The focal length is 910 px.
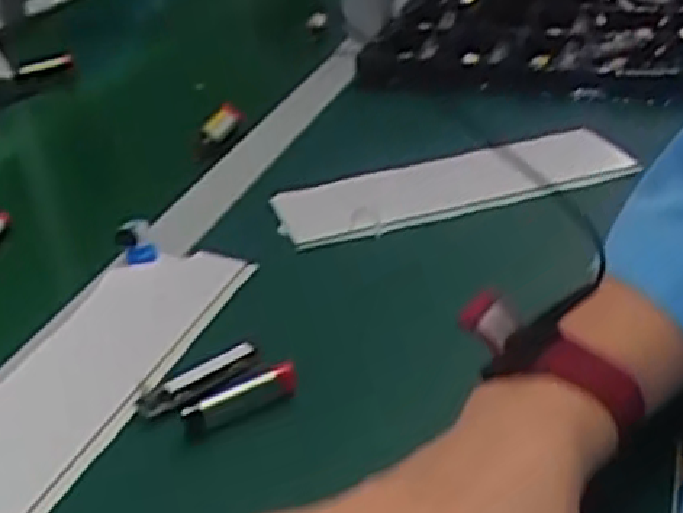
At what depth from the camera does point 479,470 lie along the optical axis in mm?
292

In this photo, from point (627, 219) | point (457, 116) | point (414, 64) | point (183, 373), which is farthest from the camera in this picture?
point (414, 64)

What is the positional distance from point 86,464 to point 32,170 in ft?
2.055

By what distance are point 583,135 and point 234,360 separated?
0.351 metres

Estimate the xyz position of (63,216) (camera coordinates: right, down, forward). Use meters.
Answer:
(-0.347, -0.050, 1.147)

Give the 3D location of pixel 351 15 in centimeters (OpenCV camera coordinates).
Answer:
(1.0, -23.4, 88.4)

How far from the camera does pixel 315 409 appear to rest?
18.00 inches

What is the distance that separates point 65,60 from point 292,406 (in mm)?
588

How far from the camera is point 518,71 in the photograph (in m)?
0.765

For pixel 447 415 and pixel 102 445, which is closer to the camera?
pixel 102 445

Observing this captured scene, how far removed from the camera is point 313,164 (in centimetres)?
64.9

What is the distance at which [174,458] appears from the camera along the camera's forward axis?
41.9 centimetres

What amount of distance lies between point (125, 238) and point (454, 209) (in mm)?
207

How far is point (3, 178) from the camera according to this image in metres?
0.961

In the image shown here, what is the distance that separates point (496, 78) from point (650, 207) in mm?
391

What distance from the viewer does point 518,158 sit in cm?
64.8

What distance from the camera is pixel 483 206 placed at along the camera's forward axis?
23.24 inches

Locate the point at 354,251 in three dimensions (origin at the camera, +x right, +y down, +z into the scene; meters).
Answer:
(0.008, -0.003, 0.557)

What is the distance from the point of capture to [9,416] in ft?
1.478

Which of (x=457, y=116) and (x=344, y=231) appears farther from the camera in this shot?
(x=457, y=116)

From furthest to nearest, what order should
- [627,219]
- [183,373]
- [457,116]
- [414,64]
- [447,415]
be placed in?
[414,64] → [457,116] → [447,415] → [183,373] → [627,219]

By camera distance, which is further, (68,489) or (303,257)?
(303,257)

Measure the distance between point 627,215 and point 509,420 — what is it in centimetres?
13.2
